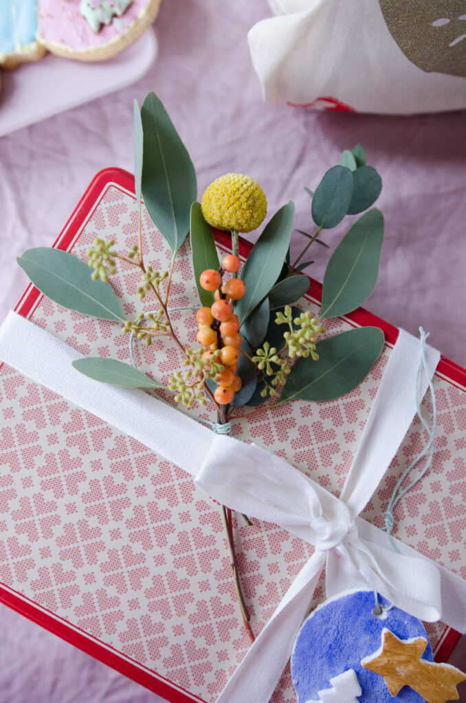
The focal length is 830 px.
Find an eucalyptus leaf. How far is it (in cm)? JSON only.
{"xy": [166, 174], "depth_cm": 36.6}
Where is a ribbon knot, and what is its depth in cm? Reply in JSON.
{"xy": [333, 532], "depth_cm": 36.3}
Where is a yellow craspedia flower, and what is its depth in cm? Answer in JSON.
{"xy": [234, 203], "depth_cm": 34.9}
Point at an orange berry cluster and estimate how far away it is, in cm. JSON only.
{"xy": [223, 327], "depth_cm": 33.6}
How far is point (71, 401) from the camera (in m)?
0.379
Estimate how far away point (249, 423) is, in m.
0.381
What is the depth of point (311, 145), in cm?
48.2
